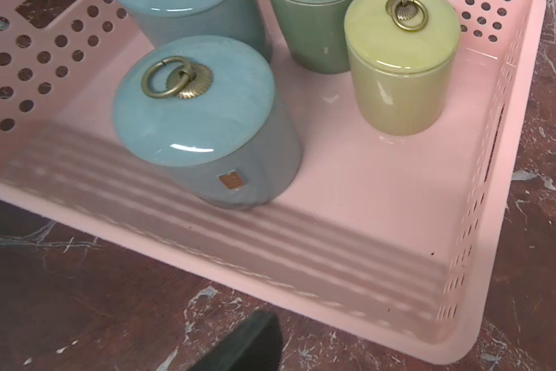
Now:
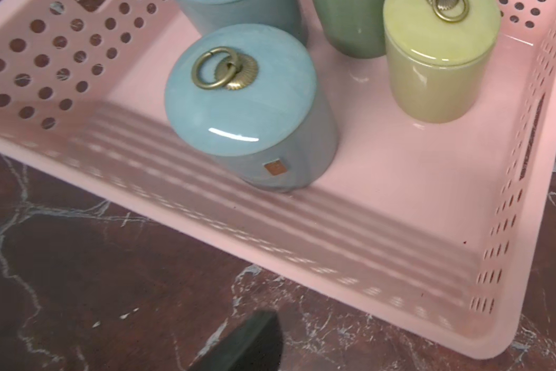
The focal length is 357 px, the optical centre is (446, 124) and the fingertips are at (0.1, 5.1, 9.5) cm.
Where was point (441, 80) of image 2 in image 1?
[405, 91]
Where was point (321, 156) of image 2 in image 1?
[283, 171]
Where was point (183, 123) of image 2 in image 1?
[131, 134]
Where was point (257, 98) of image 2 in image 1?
[211, 107]
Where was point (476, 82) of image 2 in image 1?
[440, 94]
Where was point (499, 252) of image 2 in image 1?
[463, 258]
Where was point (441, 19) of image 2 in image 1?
[400, 28]
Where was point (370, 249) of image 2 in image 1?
[334, 264]
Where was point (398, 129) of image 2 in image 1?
[363, 143]
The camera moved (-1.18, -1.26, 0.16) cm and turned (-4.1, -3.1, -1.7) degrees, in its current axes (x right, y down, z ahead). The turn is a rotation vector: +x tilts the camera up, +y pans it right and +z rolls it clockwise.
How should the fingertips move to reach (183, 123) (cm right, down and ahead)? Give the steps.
Same point in image 1: (131, 134)
Lens distortion: small
Without the rotation = (131, 134) rotated by (4.1, 3.1, 1.7) degrees = (164, 100)
Disparity in y = 100 - 123 = -23 px
Pixels from centre = 100 - 124 = -24 px
Depth = (focal length * move down - pixels from centre * move ahead) / disparity = (357 * (-1.26) - (-24) * 0.16) / (-23) = (-449.82 - (-3.84)) / (-23) = -445.98 / (-23) = 19.4 cm
Right of the camera = (x - centre x) * depth / focal length = (183 - 446) * 19.4 / 357 = -14.3 cm
Down from the camera = (y - centre y) * depth / focal length = (123 - 124) * 19.4 / 357 = -0.1 cm
Offset = (right, down, depth) - fingertips = (-14.3, -0.1, 19.4) - (0.1, 5.1, 9.5) = (-14.4, -5.2, 9.9) cm
If I closed now, would that point be between the fingertips? no
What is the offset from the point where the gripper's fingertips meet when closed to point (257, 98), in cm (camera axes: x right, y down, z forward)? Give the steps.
Same point in image 1: (211, 107)
Lens distortion: small
Without the rotation = (211, 107) rotated by (4.1, 3.1, 1.7) degrees = (237, 76)
Disparity in y = 76 - 98 = -22 px
Pixels from centre = 76 - 124 = -48 px
Depth = (focal length * move down - pixels from centre * move ahead) / disparity = (357 * (-1.26) - (-48) * 0.16) / (-22) = (-449.82 - (-7.68)) / (-22) = -442.14 / (-22) = 20.1 cm
Right of the camera = (x - centre x) * depth / focal length = (257 - 446) * 20.1 / 357 = -10.6 cm
Down from the camera = (y - centre y) * depth / focal length = (98 - 124) * 20.1 / 357 = -1.5 cm
Offset = (right, down, depth) - fingertips = (-10.6, -1.5, 20.1) - (0.1, 5.1, 9.5) = (-10.7, -6.6, 10.6) cm
If I closed now, would that point be between the fingertips? no
